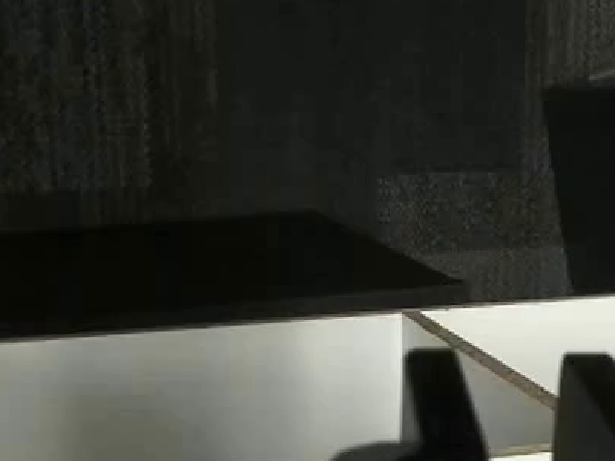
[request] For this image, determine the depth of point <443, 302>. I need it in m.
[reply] 0.802
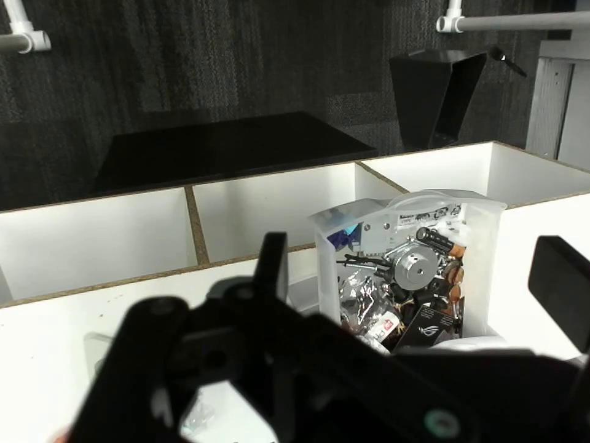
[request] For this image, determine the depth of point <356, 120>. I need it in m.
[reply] 1.306
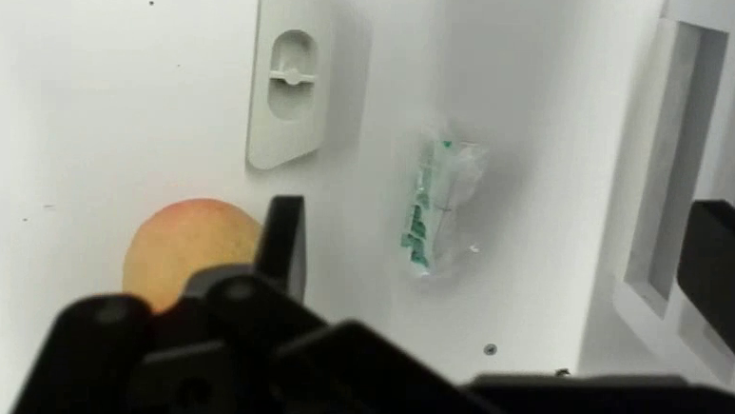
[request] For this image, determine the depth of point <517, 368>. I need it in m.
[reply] 0.425
